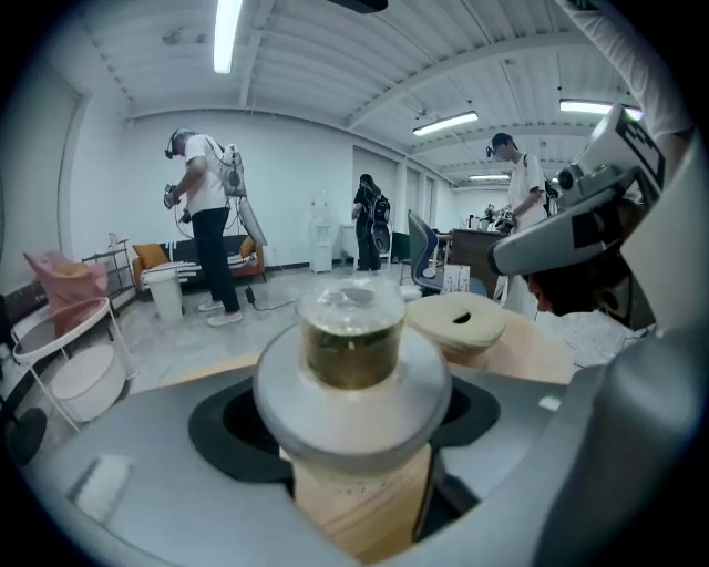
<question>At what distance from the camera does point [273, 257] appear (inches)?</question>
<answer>About 106.7 inches</answer>
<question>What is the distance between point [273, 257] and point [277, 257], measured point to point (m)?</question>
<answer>About 0.078 meters</answer>
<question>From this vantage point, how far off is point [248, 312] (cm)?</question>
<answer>About 134.1 centimeters</answer>
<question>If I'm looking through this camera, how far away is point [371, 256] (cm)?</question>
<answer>About 264.2 centimeters</answer>
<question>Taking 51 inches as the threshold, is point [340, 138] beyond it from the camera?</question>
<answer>Yes</answer>
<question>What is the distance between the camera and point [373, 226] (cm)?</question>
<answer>About 238.1 centimeters</answer>
